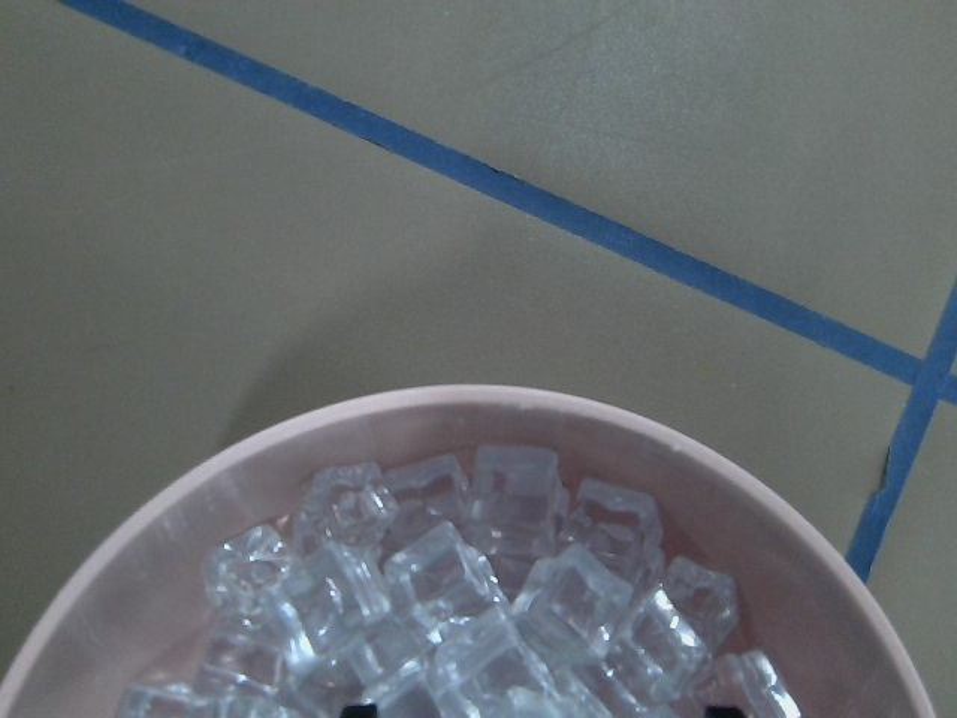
Operator: Looking at the ice at column 699, row 591, how wide is it?
Robot: 1.6 centimetres
Operator: The length of the ice at column 699, row 591 is what?
Robot: 2.4 centimetres
Operator: What's the depth of the ice at column 699, row 591 in this frame?
Robot: 18.8 centimetres
Operator: what depth is the pink bowl at
Robot: 15.8 centimetres
